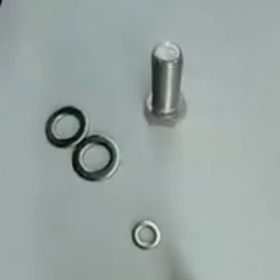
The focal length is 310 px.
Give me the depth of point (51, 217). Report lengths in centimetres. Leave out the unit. 21.0
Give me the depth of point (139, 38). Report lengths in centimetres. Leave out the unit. 27.9
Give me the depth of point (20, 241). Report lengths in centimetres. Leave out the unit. 20.4
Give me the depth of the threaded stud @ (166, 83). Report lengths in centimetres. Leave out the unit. 19.6
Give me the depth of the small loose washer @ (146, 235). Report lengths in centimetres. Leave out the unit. 20.1
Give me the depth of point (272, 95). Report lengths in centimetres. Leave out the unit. 24.4
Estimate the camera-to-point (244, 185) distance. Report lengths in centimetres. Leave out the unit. 21.1
